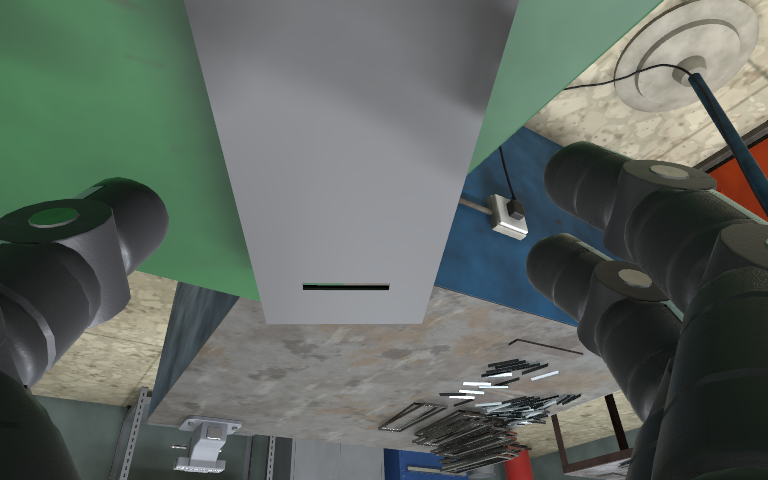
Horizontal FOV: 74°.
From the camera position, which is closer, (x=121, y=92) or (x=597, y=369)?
(x=121, y=92)

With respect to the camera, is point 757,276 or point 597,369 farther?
point 597,369

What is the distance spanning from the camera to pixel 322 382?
1.336m

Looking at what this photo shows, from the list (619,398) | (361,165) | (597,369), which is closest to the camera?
(361,165)

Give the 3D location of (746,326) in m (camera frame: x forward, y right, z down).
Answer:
(0.068, 0.048, 0.012)

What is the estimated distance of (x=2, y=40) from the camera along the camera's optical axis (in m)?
0.181

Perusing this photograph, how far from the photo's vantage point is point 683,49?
49.92 inches

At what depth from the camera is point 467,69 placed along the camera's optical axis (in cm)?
15.4

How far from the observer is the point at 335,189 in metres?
0.197

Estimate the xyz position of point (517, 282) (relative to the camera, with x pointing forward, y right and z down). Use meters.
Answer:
(1.091, 0.287, 0.091)

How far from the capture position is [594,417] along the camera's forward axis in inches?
161.04

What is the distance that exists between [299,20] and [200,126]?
9.7cm

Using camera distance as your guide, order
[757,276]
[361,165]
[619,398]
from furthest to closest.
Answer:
1. [619,398]
2. [361,165]
3. [757,276]

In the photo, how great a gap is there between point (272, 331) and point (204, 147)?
0.894 meters

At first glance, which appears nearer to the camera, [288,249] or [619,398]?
[288,249]

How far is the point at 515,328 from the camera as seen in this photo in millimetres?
1111

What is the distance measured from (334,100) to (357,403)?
1.428 meters

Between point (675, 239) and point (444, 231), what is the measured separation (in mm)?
123

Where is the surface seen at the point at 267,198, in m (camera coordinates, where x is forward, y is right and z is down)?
(0.199, -0.046, -0.016)

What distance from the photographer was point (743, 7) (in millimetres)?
1209

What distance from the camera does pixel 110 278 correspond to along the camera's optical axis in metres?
0.121

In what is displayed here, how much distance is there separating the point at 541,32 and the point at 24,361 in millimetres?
185

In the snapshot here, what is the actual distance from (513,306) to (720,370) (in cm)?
101.1
